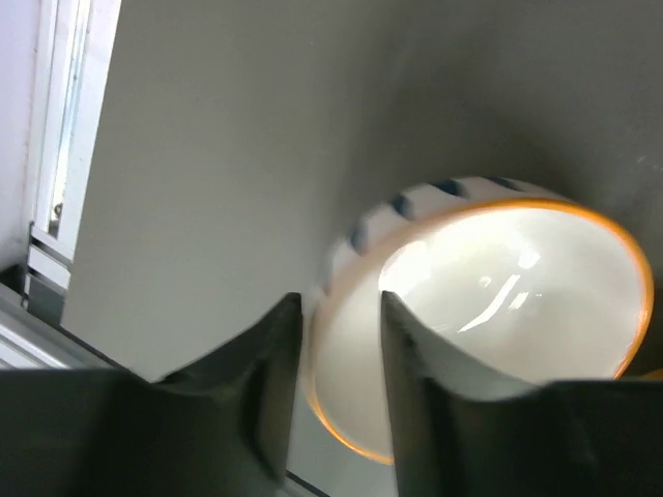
**What distance is pixel column 52, row 52 from the camera at?**
21.4 centimetres

**Estimate the distance between the camera and pixel column 124, row 222.**
22.4 centimetres

**Range to the striped bowl at column 497, row 300?**
15.4 centimetres

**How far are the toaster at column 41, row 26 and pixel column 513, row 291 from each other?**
toaster not found

